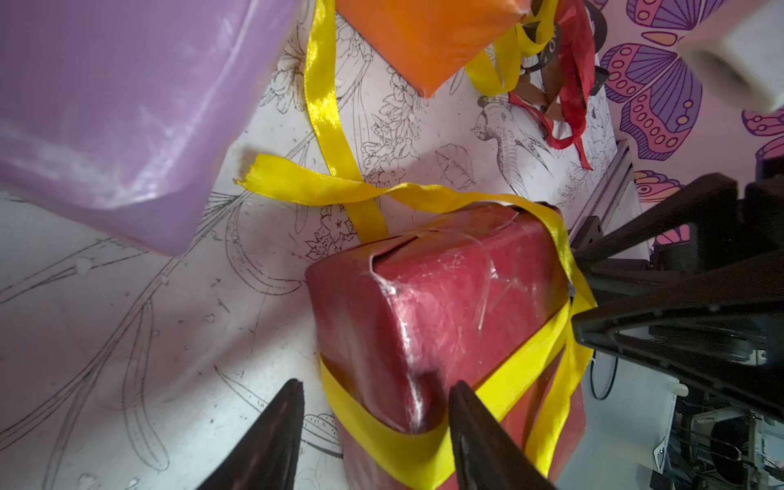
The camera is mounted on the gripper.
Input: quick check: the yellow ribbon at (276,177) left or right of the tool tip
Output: Left.
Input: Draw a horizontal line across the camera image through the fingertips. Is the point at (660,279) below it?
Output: No.
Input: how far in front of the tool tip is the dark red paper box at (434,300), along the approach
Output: 1.6 cm more.
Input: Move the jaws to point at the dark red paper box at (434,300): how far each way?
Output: Move 2.0 cm to the right and 2.6 cm up to align with the dark red paper box at (434,300).
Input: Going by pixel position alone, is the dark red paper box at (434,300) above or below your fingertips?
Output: The dark red paper box at (434,300) appears above the fingertips in the 2D image.
